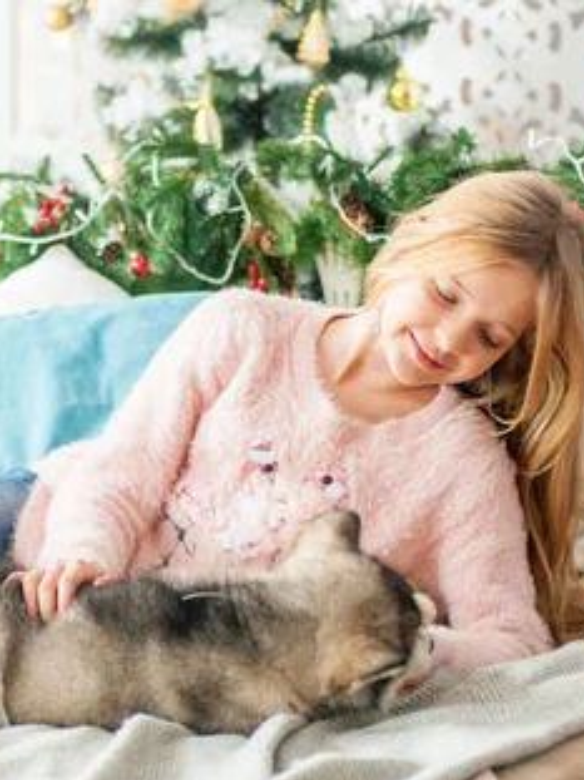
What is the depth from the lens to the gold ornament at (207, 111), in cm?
344.5
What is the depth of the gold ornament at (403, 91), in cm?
352.3
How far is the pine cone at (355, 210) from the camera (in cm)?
314.4
